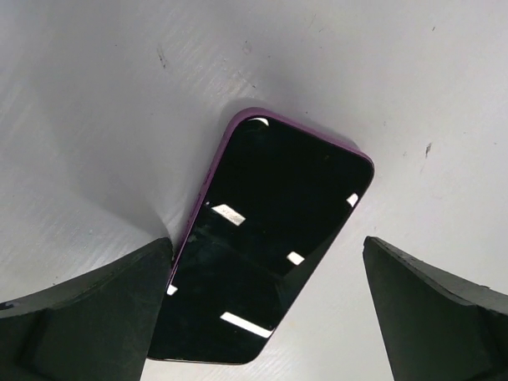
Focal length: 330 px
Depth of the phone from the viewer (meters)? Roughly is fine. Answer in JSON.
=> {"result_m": 0.15}
